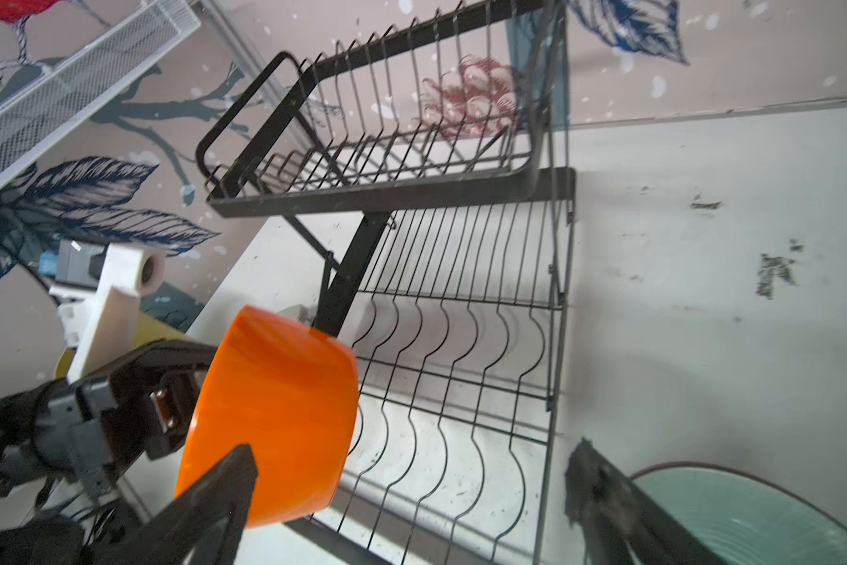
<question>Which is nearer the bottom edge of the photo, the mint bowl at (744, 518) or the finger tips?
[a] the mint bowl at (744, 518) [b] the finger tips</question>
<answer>a</answer>
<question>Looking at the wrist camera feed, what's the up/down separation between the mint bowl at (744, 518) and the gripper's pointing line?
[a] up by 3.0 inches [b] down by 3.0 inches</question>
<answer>b</answer>
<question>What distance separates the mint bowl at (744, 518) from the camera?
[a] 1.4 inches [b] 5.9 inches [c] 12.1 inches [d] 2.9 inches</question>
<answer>b</answer>
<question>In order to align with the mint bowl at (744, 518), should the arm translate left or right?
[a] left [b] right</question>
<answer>b</answer>
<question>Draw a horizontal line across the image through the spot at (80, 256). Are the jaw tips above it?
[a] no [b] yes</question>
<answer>a</answer>
